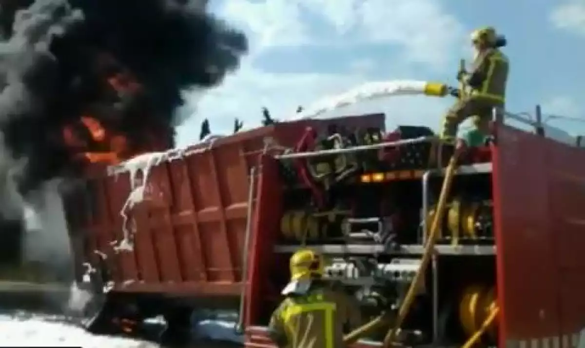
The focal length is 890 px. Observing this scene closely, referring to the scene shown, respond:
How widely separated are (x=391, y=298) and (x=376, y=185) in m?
1.04

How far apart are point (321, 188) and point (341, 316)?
6.45 ft

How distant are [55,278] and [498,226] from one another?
38.3ft

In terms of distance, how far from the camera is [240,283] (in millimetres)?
9008

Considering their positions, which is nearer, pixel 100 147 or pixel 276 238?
pixel 276 238

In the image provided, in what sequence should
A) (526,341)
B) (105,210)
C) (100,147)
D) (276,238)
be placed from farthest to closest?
(100,147) → (105,210) → (276,238) → (526,341)

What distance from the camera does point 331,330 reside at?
209 inches

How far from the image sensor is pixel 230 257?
30.1 feet

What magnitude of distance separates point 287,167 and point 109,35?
975cm

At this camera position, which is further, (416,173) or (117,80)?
(117,80)

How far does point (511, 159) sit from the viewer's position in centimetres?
597

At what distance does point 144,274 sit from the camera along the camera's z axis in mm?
11305

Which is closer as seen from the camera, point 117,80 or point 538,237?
point 538,237

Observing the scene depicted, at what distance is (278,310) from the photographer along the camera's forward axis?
557 cm

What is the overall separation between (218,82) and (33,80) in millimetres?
3786

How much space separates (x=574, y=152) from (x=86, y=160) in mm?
8529

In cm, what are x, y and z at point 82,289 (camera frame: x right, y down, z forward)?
(-304, 167, 1289)

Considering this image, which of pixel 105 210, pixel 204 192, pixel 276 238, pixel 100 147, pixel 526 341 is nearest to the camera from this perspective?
pixel 526 341

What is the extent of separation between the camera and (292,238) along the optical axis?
7.65 meters

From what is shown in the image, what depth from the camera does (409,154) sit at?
21.5 ft

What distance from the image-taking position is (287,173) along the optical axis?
7.77m

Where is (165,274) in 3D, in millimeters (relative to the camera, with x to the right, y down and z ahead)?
(-1520, 1206, 10727)

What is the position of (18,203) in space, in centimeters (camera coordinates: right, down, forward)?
(-488, 52, 1591)
